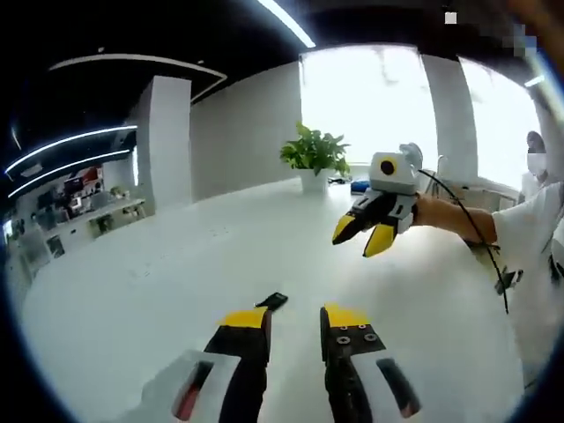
What's the depth to the spot at pixel <262, 172>? I need it in centimetres. Don't use digits.
two hundred ninety-one centimetres
What's the depth of the black plastic buckle located at <271, 301> in this frame? I need it in centimetres. Don't use digits.
twenty-two centimetres
Distance from camera: which is greater, the plant located at <315, 155> or the spot at pixel <338, 245>?
the plant located at <315, 155>
Please tell me the depth of the spot at pixel <298, 231> as seen from the camera. I need it in centimetres. Don't use digits.
forty-six centimetres
What's the z-distance of the spot at pixel <164, 174> from the camera? I need it in centimetres. Don't use digits.
two hundred twenty-nine centimetres
Which sits in front relative to the camera, the spot at pixel <343, 98> or the spot at pixel <181, 211>?
the spot at pixel <181, 211>
